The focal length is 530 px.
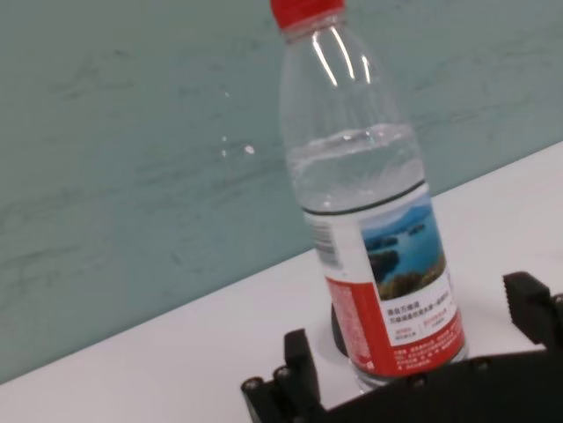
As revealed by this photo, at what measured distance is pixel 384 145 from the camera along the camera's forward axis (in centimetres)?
23.4

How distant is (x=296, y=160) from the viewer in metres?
0.250

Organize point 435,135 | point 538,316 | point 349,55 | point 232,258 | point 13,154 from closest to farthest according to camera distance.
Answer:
point 538,316
point 349,55
point 13,154
point 232,258
point 435,135

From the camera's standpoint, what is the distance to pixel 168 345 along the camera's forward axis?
459 mm

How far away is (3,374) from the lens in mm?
480

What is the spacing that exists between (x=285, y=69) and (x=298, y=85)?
0.012m

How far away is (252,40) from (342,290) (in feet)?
1.093

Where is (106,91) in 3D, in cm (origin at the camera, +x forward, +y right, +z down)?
(47.1, -16.1, -11.5)

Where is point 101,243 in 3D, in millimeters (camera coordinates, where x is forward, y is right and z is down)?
(492, -173, 20)

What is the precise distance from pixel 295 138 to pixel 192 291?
0.321m

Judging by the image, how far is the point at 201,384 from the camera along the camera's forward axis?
38.3 cm

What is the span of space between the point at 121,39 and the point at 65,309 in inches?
9.80

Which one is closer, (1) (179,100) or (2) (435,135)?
(1) (179,100)

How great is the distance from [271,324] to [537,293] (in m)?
0.279

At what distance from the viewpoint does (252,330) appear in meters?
0.438

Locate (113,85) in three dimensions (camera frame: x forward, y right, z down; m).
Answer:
(0.473, -0.155, -0.121)

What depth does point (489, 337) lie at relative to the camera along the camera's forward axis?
13.23 inches

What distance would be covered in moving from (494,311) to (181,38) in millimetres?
353

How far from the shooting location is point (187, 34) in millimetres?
489

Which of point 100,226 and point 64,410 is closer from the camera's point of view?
point 64,410

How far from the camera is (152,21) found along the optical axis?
1.559ft

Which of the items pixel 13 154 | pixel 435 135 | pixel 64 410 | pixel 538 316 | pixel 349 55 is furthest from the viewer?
pixel 435 135

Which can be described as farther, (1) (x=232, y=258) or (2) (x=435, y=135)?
(2) (x=435, y=135)
